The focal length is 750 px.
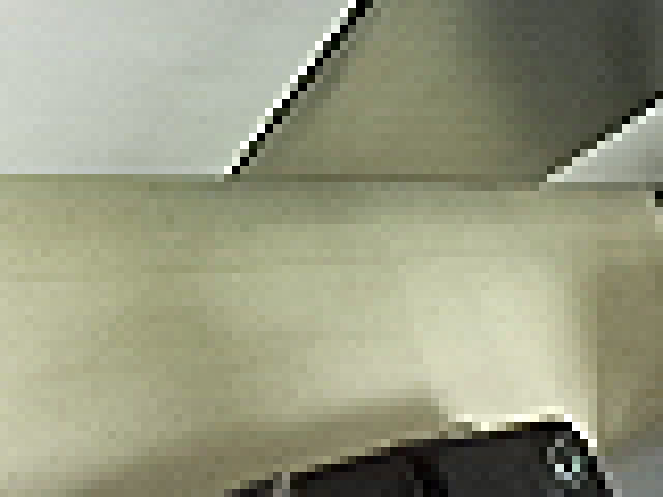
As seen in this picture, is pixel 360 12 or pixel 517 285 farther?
pixel 517 285

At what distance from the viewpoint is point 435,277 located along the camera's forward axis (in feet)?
4.316

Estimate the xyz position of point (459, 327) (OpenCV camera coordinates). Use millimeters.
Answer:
(223, 135, 1293)

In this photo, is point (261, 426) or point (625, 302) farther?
point (625, 302)

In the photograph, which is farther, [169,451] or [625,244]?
[625,244]

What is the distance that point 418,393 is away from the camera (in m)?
1.199

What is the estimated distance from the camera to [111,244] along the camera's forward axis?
1.065 metres

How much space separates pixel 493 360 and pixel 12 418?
745 mm

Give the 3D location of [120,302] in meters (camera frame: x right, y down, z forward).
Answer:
(-0.278, 0.070, 1.040)

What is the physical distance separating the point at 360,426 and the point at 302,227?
32.3 centimetres

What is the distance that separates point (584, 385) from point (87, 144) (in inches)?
37.83

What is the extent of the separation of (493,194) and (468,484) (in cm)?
76.0

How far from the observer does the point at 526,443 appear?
892 millimetres

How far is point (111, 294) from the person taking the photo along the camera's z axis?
3.409 feet

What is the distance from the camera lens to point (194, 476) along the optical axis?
0.997 meters

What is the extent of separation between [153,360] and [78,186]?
26.6 centimetres

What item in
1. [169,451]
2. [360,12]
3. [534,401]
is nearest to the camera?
[360,12]

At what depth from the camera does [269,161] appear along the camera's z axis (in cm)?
106.8

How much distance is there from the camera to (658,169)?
1.510 meters

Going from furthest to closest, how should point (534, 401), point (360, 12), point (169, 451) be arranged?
point (534, 401) > point (169, 451) > point (360, 12)

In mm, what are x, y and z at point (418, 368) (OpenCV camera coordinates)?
(142, 192, 1218)

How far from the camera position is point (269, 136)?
1.001 m

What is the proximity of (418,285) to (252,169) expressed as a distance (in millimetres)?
379
